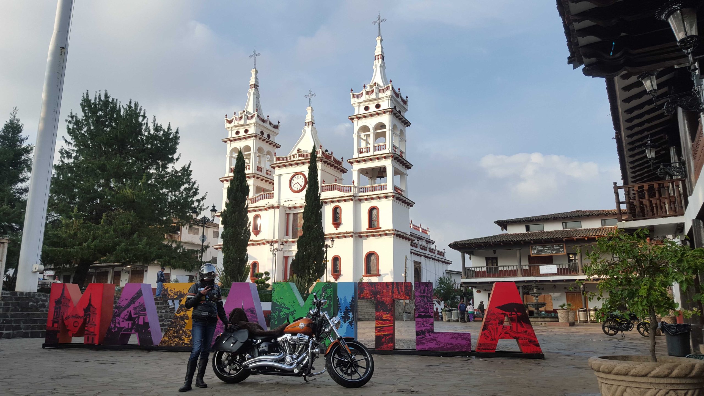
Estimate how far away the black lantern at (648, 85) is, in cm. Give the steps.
Edges: (652, 72), (652, 97)
True size ≈ 34.2 cm
Size in the image = 97 − 72 = 25 px
Focal length ≈ 500 px
Distance from the camera = focal length × true size / size in the image = 500 × 34.2 / 25 = 684.0 cm
